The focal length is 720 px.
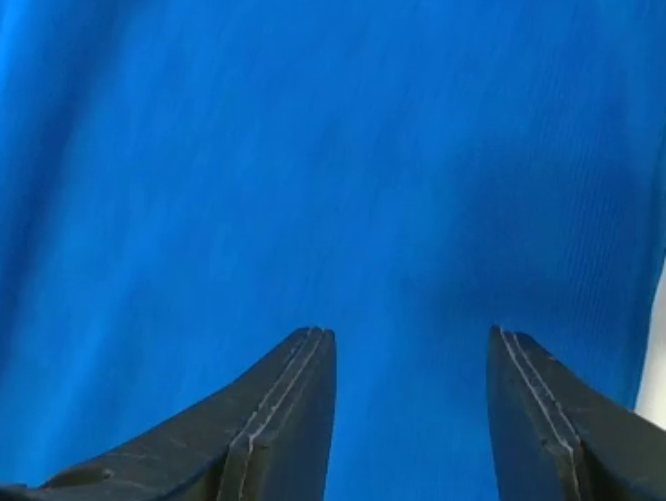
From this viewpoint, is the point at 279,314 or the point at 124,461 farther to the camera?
the point at 279,314

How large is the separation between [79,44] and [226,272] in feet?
0.27

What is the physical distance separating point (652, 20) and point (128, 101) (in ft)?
0.49

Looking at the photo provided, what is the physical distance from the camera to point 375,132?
18.7 centimetres

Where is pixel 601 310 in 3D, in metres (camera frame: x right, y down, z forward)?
(0.067, 0.015, 0.174)

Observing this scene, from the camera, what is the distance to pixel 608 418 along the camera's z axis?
0.09 meters

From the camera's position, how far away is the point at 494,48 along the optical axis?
0.17 meters

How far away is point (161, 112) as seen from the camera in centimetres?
21.5

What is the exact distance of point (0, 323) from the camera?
0.26m

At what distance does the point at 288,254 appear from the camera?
207 millimetres

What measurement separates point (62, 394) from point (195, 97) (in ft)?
0.41

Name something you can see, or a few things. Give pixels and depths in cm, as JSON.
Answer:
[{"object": "towel", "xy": [288, 48], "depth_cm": 19.2}]

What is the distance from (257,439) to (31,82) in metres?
0.18

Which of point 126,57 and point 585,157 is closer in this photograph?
point 585,157

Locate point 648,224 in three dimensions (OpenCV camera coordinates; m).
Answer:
(0.075, -0.006, 0.164)

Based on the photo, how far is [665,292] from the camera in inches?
6.53

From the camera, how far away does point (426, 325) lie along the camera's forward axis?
0.19 m

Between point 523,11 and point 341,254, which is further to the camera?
point 341,254
